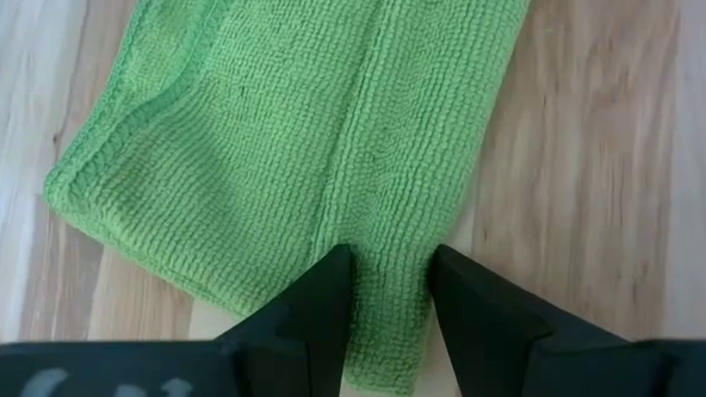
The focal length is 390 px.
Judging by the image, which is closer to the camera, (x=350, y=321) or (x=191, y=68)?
(x=350, y=321)

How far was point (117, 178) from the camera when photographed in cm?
11.3

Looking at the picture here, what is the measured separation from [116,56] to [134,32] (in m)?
0.010

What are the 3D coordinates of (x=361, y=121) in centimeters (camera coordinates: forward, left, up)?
(10.2, -0.2, 2.1)

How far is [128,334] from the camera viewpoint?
0.120 meters

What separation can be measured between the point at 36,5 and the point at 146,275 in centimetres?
10.9

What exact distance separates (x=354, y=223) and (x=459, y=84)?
0.144ft

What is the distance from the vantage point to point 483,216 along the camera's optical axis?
3.61 inches

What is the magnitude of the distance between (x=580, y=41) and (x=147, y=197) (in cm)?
12.0

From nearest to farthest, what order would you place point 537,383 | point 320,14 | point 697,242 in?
point 537,383 < point 697,242 < point 320,14

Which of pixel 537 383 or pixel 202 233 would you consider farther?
pixel 202 233

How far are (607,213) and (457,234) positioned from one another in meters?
0.033

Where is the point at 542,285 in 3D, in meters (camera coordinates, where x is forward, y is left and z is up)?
(0.088, -0.043, -0.020)

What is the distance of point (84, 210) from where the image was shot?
4.44 inches

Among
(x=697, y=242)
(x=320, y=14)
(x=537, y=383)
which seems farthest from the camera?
(x=320, y=14)

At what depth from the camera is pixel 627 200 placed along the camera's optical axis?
83mm

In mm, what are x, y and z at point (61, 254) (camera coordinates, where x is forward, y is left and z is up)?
(129, 98, -19)

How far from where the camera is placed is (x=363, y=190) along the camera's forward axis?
102mm

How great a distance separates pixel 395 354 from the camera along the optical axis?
0.315ft

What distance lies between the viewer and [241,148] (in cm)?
11.4

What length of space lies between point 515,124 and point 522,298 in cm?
4.1

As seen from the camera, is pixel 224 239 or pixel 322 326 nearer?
pixel 322 326

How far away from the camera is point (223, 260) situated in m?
0.108
